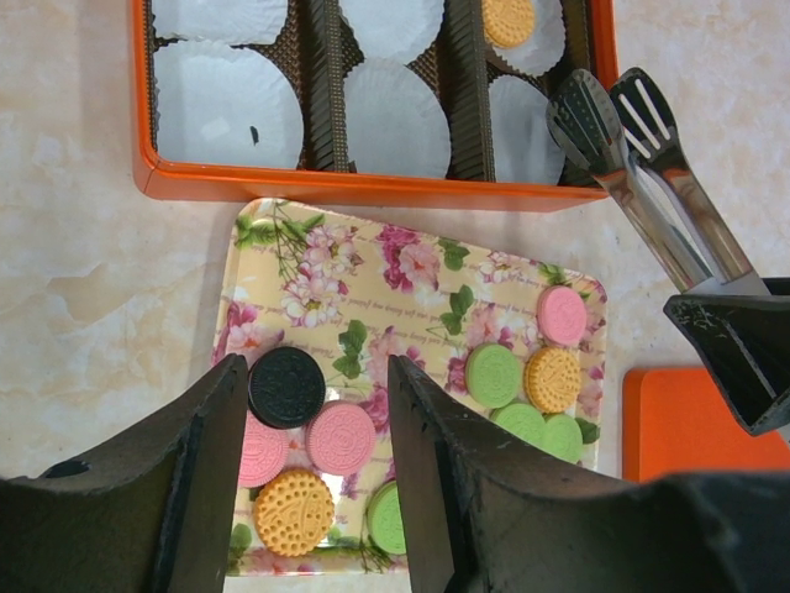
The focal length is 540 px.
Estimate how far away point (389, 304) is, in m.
0.351
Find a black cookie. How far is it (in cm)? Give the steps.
Pixel: (286, 382)
Endpoints: (287, 347), (287, 428)
Span in the image = 428 − 347 = 81 px
Actual span ≈ 4.5 cm
Depth = focal length × actual span ÷ span in the image = 540 × 4.5 ÷ 81 = 30.0 cm
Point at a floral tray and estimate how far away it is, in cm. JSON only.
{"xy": [356, 289], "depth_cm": 34.2}
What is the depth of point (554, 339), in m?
0.395
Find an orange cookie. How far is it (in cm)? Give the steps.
Pixel: (294, 509)
Endpoints: (259, 536), (328, 490)
Span in the image = √((328 − 259)² + (536 − 490)²) = 83 px
Actual span ≈ 4.7 cm
Depth = focal length × actual span ÷ span in the image = 540 × 4.7 ÷ 83 = 30.6 cm
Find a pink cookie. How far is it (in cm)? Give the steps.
Pixel: (341, 433)
Endpoints: (341, 402), (341, 475)
Span in the image = 475 − 402 = 73 px
Actual span ≈ 4.4 cm
Depth = focal length × actual span ÷ span in the image = 540 × 4.4 ÷ 73 = 32.5 cm
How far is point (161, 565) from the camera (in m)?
0.066
